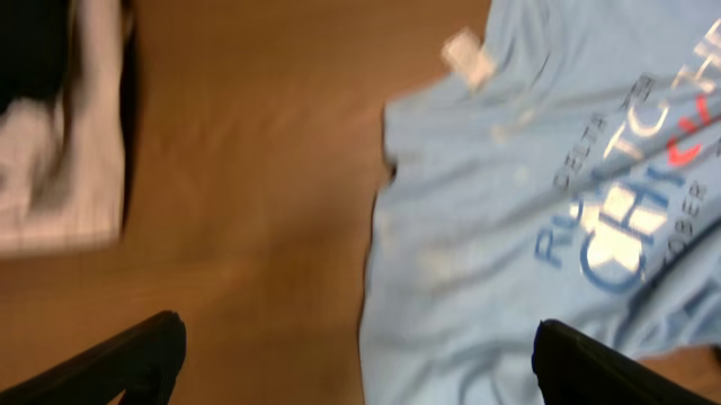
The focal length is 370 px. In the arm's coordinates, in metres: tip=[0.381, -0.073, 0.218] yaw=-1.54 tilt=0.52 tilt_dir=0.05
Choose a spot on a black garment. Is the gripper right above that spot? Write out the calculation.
Black garment: at (34, 18)
Spot straight below the gripper: (362, 257)
Error right in the image: about -0.209 m
Error up in the image: about 0.157 m
Image right, in the arm's axes = (cos(yaw), sin(yaw)) = (cos(-1.54), sin(-1.54)) = (0.031, -1.000)
Image up, in the arm's axes = (-sin(yaw), cos(yaw)) = (1.000, 0.031)
Move = error right * image right + error up * image up = -0.209 * (0.031, -1.000) + 0.157 * (1.000, 0.031) = (0.151, 0.214) m
Goal = tip + move = (0.381, -0.073) + (0.151, 0.214) = (0.532, 0.141) m
Length of the move = sqrt(0.151^2 + 0.214^2) = 0.262 m
Lined up (within 0.02 m)? 0.262 >= 0.02, so no
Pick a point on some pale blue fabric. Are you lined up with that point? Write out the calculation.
Pale blue fabric: at (501, 212)
Spot straight below the gripper: (362, 257)
Error right in the image: about 0.121 m
Error up in the image: about 0.040 m
Image right, in the arm's axes = (cos(yaw), sin(yaw)) = (cos(-1.54), sin(-1.54)) = (0.031, -1.000)
Image up, in the arm's axes = (-sin(yaw), cos(yaw)) = (1.000, 0.031)
Move = error right * image right + error up * image up = 0.121 * (0.031, -1.000) + 0.040 * (1.000, 0.031) = (0.044, -0.120) m
Goal = tip + move = (0.381, -0.073) + (0.044, -0.120) = (0.425, -0.193) m
Length of the move = sqrt(0.044^2 + (-0.120)^2) = 0.128 m
Lined up (within 0.02 m)? 0.128 >= 0.02, so no
